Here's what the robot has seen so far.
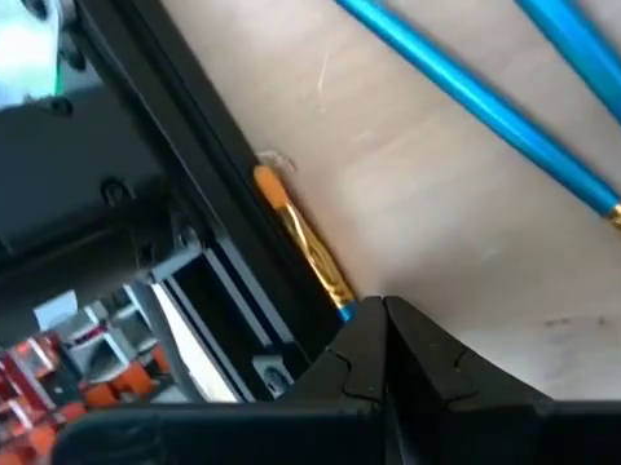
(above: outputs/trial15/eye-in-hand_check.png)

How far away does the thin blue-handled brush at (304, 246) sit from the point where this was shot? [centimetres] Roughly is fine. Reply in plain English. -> The depth is 11 centimeters.
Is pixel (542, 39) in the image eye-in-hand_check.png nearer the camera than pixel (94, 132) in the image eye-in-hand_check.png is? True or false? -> true
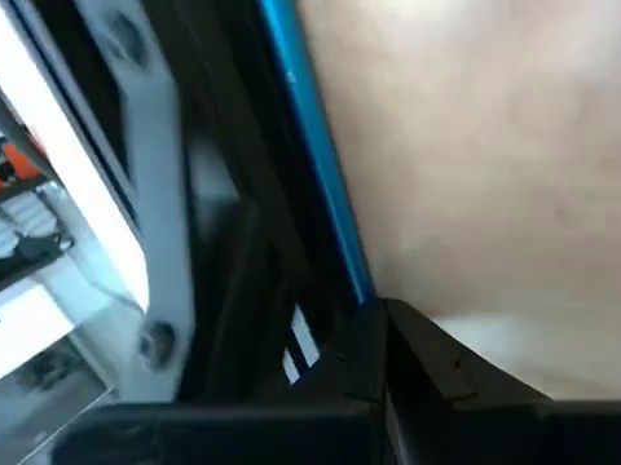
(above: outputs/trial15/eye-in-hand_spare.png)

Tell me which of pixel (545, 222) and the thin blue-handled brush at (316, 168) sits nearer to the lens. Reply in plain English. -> I'd say pixel (545, 222).
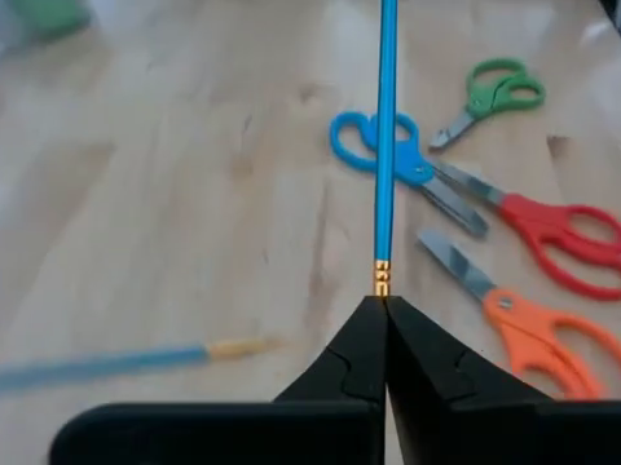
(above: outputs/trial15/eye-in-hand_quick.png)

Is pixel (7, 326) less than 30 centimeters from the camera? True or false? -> true
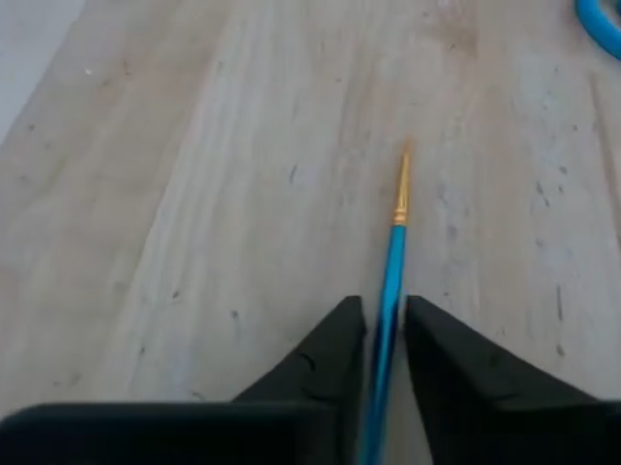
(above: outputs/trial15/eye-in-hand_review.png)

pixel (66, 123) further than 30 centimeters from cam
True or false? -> false
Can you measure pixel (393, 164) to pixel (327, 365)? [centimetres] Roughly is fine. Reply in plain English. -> The distance is about 5 centimeters.
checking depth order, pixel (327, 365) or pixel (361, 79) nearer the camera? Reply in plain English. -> Pixel (327, 365).
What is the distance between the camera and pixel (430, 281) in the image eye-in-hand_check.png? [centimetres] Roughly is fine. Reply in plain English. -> Its depth is about 10 centimeters.
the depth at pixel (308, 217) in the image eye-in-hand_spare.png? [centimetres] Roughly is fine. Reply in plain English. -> About 10 centimeters from the camera.
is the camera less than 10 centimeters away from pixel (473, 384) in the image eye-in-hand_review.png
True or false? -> true
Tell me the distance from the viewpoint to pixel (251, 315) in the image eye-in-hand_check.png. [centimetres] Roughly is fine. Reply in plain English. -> Roughly 12 centimeters.
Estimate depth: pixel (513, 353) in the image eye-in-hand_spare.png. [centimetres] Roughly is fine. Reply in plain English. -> The camera is 9 centimeters from pixel (513, 353) in the image eye-in-hand_spare.png.
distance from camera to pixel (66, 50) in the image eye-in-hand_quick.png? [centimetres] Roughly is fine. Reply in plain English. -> 36 centimeters or so.
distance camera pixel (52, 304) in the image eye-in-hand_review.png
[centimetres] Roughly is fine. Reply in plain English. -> I'd say 9 centimeters.
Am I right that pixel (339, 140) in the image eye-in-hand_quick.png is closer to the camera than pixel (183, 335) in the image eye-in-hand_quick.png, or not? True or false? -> false
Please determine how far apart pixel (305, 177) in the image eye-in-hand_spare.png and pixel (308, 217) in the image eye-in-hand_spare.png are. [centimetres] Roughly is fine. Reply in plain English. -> Just about 1 centimeter.
